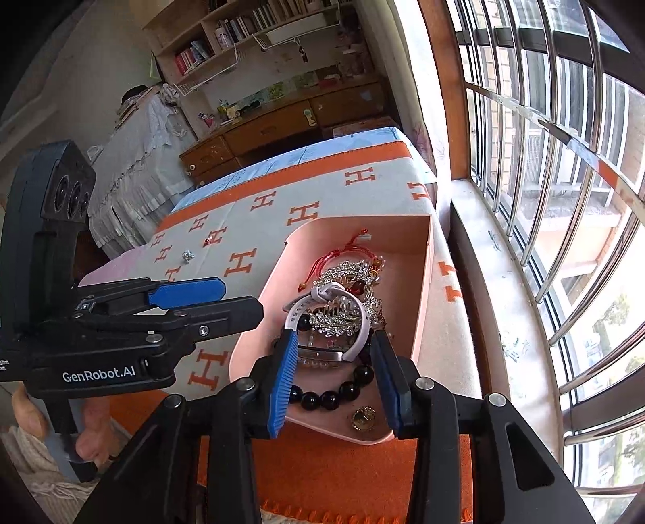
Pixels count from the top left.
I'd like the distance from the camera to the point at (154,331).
I'd say 8.1 centimetres.
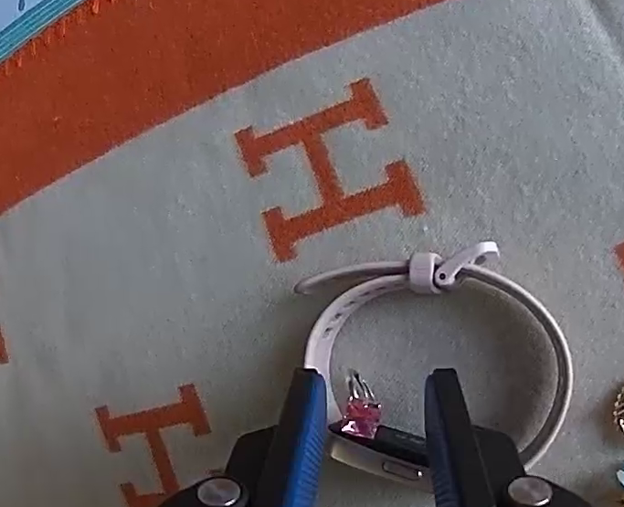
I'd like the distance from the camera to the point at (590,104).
I'd say 13.7 centimetres.
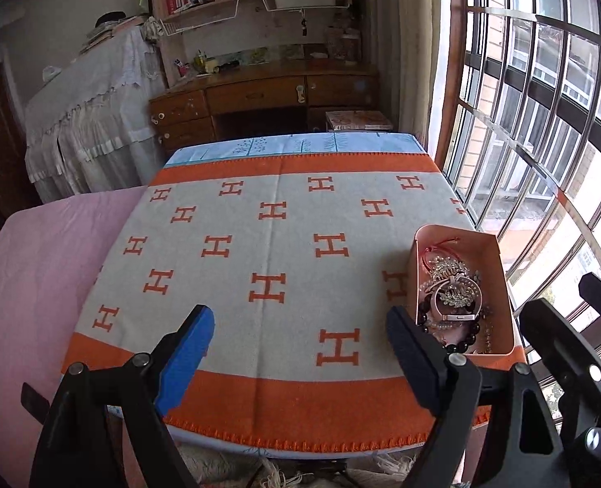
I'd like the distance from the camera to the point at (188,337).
I'd say 9.0 centimetres.
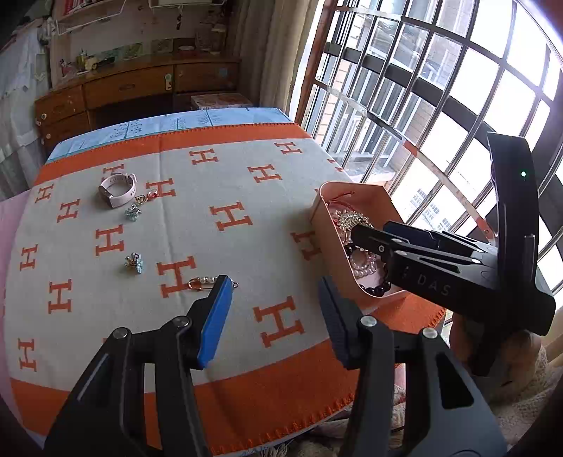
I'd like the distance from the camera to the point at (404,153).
I'd say 59.0 centimetres.
